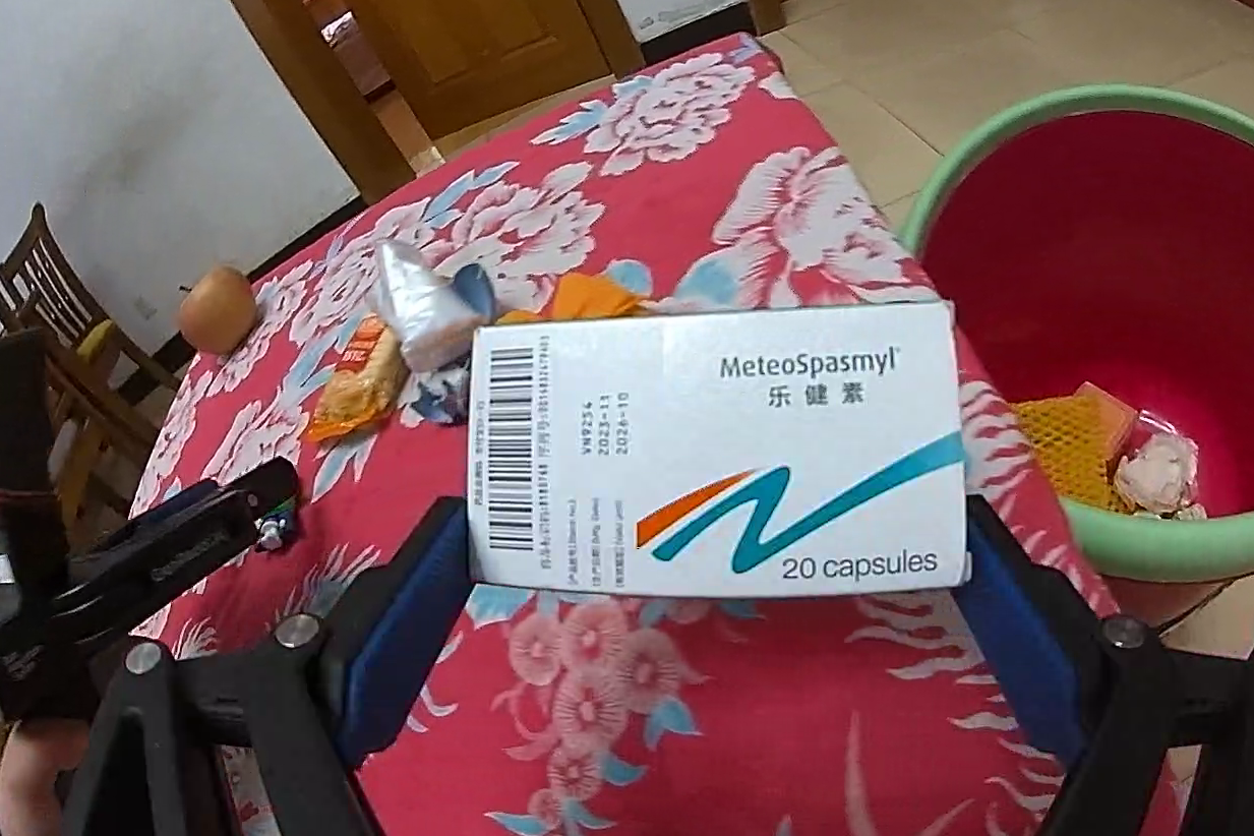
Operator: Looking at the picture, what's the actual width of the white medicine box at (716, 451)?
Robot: 1.8 in or so.
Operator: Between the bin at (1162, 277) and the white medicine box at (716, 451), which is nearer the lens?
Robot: the white medicine box
